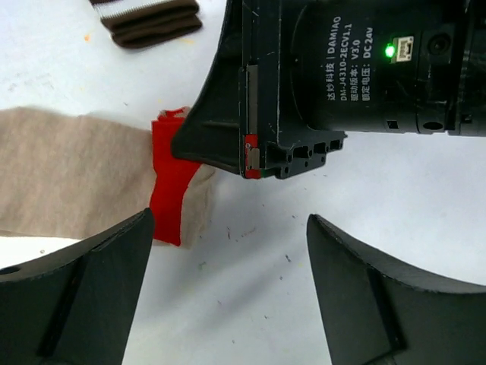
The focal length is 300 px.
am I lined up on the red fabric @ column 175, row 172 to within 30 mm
No

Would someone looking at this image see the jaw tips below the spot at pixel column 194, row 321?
No

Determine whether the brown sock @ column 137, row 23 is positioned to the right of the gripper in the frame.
No

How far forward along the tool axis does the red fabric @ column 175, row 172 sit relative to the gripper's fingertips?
Around 5.5 cm

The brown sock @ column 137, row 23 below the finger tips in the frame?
No

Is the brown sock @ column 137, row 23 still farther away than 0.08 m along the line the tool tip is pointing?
Yes

